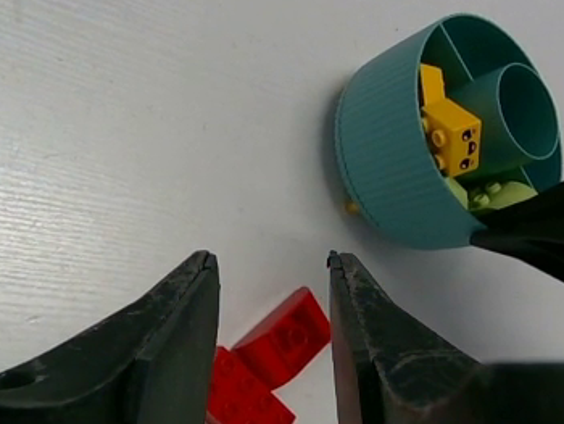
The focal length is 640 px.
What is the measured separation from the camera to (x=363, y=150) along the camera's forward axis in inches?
15.66

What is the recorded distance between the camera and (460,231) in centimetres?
38.3

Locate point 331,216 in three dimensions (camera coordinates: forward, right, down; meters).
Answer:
(0.431, 0.034, 0.003)

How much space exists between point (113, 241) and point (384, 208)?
170 millimetres

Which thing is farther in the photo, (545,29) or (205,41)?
(545,29)

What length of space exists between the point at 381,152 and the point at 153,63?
0.15m

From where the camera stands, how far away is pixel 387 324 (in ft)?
0.32

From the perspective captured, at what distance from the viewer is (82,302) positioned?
0.32 meters

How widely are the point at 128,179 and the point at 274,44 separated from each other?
14.9cm

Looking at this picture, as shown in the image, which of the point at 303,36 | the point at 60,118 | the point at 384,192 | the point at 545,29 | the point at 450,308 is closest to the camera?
the point at 60,118

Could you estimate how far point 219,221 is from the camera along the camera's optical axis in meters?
0.38

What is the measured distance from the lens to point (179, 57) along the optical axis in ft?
1.26

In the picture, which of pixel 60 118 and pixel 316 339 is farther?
pixel 316 339

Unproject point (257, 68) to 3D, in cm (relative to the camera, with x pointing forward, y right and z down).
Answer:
(41.8, -1.6, -9.5)

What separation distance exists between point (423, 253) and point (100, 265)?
0.25 m

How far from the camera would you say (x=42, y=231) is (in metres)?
0.32

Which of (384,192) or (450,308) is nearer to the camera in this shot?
(384,192)

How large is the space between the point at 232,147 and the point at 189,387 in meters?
0.29

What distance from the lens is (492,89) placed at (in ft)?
1.22

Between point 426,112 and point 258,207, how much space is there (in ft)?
0.39

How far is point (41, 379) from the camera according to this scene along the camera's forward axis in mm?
75

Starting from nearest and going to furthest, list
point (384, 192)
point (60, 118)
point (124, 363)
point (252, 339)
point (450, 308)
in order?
point (124, 363) < point (60, 118) < point (252, 339) < point (384, 192) < point (450, 308)

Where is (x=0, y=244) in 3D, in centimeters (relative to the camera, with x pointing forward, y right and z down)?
(30.7, -13.6, 1.5)
